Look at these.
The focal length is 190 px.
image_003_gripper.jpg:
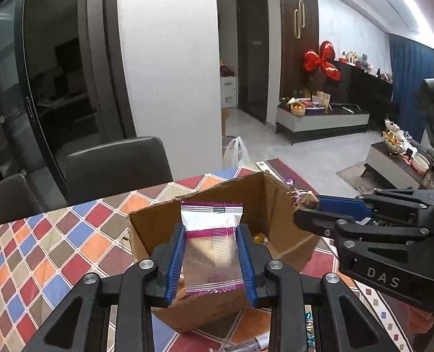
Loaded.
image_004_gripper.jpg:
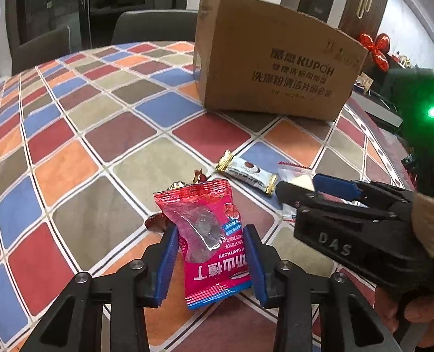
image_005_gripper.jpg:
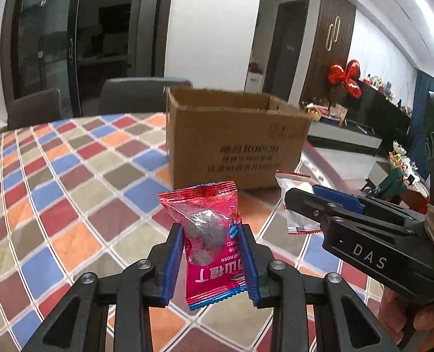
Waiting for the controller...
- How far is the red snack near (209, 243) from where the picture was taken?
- 0.109 m
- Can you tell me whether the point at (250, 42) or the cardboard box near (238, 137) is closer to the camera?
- The cardboard box near (238, 137)
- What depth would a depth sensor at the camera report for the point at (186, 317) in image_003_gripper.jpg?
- 0.175 m
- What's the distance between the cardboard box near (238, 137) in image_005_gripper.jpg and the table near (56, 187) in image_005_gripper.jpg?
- 0.357 m
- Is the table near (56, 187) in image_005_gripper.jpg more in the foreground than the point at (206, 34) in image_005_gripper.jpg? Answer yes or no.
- Yes
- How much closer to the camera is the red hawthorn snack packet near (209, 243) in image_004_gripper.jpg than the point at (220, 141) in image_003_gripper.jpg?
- 1.334 m
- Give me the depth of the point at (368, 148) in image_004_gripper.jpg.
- 0.274 m
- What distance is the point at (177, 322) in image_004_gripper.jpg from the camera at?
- 0.099 m
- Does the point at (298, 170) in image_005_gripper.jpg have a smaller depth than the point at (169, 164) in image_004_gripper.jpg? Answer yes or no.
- No
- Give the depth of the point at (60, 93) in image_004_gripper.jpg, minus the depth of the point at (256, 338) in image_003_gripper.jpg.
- 0.036 m
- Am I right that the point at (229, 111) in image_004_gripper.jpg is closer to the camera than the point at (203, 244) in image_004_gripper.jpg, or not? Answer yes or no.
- No
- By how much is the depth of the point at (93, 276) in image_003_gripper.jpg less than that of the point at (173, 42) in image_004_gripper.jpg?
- 0.383 m
